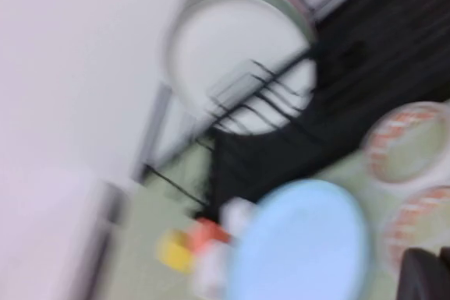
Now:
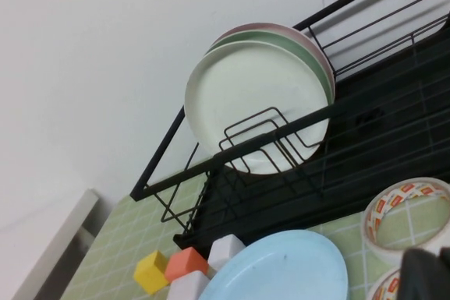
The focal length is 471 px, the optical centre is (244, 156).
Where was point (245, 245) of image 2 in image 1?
[256, 205]
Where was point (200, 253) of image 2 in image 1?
[215, 223]
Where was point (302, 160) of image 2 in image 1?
[298, 111]
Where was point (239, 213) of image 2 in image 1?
[244, 176]
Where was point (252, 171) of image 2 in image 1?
[250, 133]
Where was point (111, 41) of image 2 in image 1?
[80, 30]
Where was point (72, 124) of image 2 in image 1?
[64, 122]
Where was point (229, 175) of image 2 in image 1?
[228, 140]
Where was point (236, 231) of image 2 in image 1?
[245, 194]
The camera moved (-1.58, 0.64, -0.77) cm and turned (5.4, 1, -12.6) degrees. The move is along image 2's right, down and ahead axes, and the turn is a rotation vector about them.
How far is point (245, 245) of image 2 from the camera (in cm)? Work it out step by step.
Same point in image 1: (256, 205)
Lens distortion: small
Without the rotation = (256, 205) rotated by (-5.4, -1, 12.6) degrees = (232, 251)
Shift in x = 232 - 245 = -13 px
Pixels from centre = 232 - 244 = -12 px
Depth = (focal length × move right - pixels from centre × move ahead) / shift = (471 × (-1.58) - (-12) × (-0.77)) / (-13) = (-744.18 - 9.24) / (-13) = -753.42 / (-13) = 58.0 cm
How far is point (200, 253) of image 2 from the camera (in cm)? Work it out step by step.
Same point in image 1: (215, 223)
Lens distortion: small
Without the rotation = (215, 223) rotated by (-5.4, -1, 12.6) degrees = (187, 260)
Shift in x = 187 - 200 = -13 px
Pixels from centre = 187 - 244 = -57 px
Depth = (focal length × move right - pixels from centre × move ahead) / shift = (471 × (-1.58) - (-57) × (-0.77)) / (-13) = (-744.18 - 43.89) / (-13) = -788.07 / (-13) = 60.6 cm
